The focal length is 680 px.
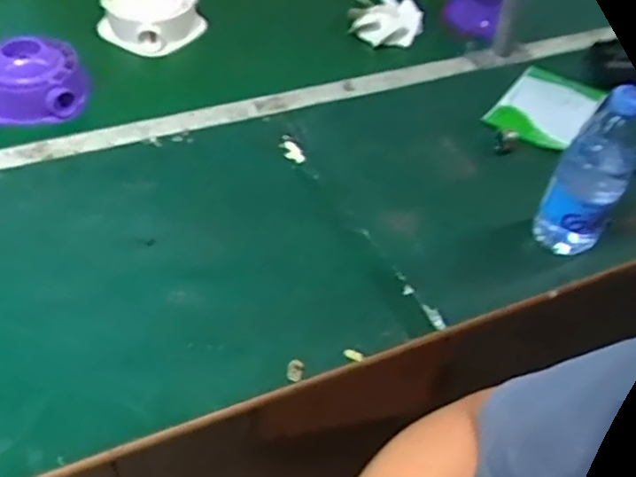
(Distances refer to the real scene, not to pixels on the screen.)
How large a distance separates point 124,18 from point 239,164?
350mm

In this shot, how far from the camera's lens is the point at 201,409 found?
0.616 m

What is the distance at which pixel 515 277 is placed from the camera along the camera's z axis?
0.780 metres

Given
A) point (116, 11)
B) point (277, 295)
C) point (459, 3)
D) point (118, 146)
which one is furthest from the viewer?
point (459, 3)

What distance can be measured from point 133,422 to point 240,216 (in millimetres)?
286

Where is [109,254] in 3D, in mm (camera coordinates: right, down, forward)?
(-226, 18, 740)

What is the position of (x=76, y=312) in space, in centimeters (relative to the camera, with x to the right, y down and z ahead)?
(-23.9, 7.3, 67.7)

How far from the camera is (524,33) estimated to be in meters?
1.108

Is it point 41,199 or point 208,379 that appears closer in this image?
point 208,379

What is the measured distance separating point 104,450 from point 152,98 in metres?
1.057

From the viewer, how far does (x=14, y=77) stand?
2.912ft

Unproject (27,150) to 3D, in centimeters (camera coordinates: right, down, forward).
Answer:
(-35.6, -10.8, 83.5)

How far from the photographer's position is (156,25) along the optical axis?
1020 mm

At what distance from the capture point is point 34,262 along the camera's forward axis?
2.373ft

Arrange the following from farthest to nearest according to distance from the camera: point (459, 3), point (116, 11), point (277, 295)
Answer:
point (459, 3)
point (116, 11)
point (277, 295)

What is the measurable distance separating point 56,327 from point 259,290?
0.675ft

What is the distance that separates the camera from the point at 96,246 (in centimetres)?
74.4

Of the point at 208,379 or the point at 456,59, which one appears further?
the point at 456,59

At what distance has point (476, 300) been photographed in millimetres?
744

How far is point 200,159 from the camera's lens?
0.848 meters

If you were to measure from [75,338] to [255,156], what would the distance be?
1.121 feet

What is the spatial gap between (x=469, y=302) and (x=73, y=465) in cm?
42.3

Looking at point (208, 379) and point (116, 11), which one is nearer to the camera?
point (208, 379)
